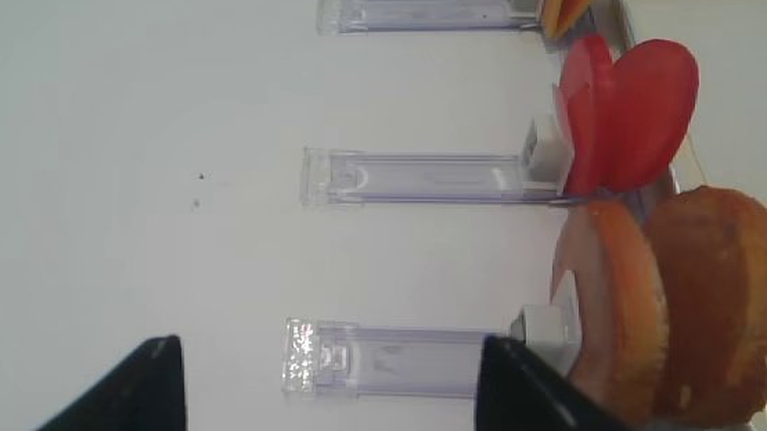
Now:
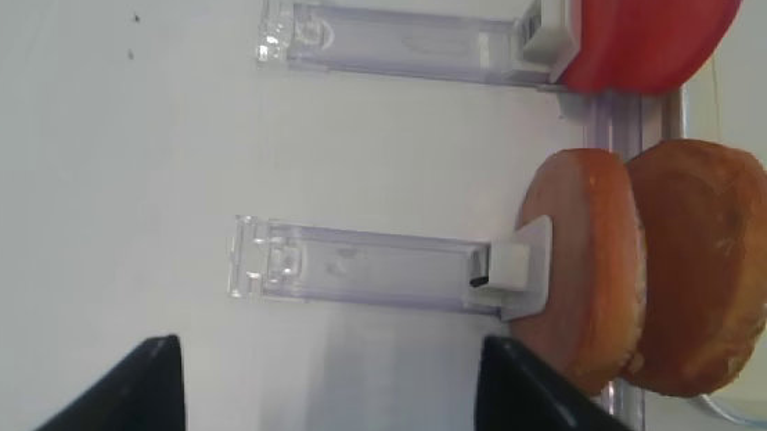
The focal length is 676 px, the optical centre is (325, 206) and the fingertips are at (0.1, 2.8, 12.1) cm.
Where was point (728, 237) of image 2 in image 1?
[730, 246]
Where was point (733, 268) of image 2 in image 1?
[741, 270]
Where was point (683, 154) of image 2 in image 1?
[678, 204]
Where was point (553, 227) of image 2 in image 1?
[575, 279]
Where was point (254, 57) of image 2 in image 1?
[298, 196]
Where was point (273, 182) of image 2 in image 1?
[320, 291]
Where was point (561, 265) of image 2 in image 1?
[588, 310]
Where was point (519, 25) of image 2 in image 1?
[523, 155]
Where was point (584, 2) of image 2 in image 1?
[571, 120]
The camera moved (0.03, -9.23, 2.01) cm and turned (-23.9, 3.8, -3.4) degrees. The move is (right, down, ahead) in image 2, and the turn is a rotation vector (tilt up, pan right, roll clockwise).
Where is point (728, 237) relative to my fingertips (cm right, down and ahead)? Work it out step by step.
Match in image 1: (730, 246)
Lens distortion: small
With the camera's turn undone = (730, 246) rotated by (23.9, -3.8, 3.4) degrees = (697, -19)
Disparity in y = -19 − 237 = -256 px
Pixels from centre = -19 − 206 = -225 px
Depth = (focal length × move down − pixels from centre × move ahead) / disparity = (676 × (-9.23) − (-225) × 2.01) / (-256) = (-6239.48 − (-452.25)) / (-256) = -5787.23 / (-256) = 22.6 cm
Right of the camera ≈ 13.3 cm
Down from the camera ≈ 1.0 cm
Offset = (right, down, depth) − fingertips = (13.3, 1.0, 22.6) − (0.1, 2.8, 12.1) = (13.2, -1.8, 10.5) cm
Is that point where the fingertips would close? no
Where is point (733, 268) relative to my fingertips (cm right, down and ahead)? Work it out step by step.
Match in image 1: (741, 270)
Lens distortion: small
With the camera's turn undone = (741, 270) rotated by (23.9, -3.8, 3.4) degrees = (701, 7)
Disparity in y = 7 − 268 = -261 px
Pixels from centre = 7 − 206 = -199 px
Depth = (focal length × move down − pixels from centre × move ahead) / disparity = (676 × (-9.23) − (-199) × 2.01) / (-261) = (-6239.48 − (-399.99)) / (-261) = -5839.49 / (-261) = 22.4 cm
Right of the camera ≈ 13.3 cm
Down from the camera ≈ 2.0 cm
Offset = (right, down, depth) − fingertips = (13.3, 2.0, 22.4) − (0.1, 2.8, 12.1) = (13.2, -0.8, 10.3) cm
Is that point where the fingertips would close? no
